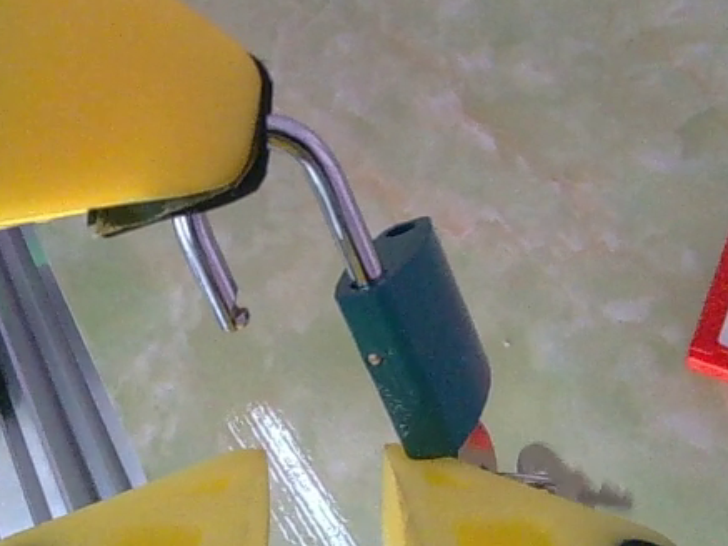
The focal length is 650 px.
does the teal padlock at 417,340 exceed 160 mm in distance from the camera No.
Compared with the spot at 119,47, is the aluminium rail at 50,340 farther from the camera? Yes.
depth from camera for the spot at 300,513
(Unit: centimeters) 23.8 cm.
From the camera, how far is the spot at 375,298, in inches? 3.3 in.
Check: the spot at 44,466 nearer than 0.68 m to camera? Yes.
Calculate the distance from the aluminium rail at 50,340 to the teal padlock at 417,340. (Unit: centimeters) 27.5 cm.
